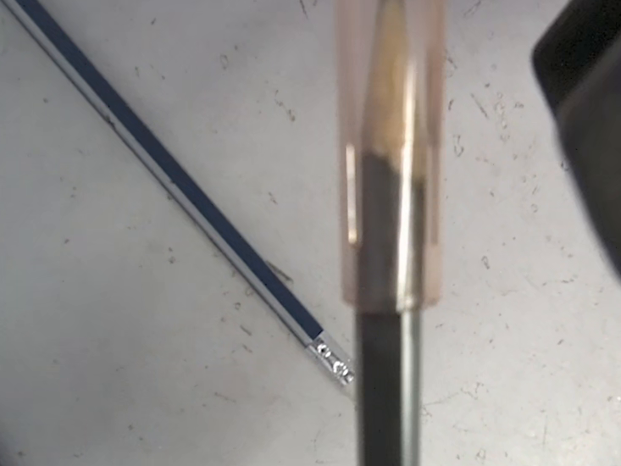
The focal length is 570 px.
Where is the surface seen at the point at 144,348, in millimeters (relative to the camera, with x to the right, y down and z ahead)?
(-44, 31, 163)

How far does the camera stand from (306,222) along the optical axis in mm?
162

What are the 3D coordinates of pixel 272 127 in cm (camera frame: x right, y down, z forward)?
(-0.9, -2.6, 16.5)

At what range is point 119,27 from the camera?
169 millimetres

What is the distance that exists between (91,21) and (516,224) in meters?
0.12

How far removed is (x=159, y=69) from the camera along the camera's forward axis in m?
0.17

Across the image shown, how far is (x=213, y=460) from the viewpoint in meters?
0.16

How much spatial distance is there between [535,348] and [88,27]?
0.478 ft

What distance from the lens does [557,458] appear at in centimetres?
15.3

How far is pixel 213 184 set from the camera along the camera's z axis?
16.4cm

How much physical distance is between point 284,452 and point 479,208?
0.09 metres

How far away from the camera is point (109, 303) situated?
0.16 m

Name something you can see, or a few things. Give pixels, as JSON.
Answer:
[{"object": "see-through pinkish cap", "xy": [390, 86]}]

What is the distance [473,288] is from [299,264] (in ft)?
0.16

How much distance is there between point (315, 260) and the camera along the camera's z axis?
0.16m
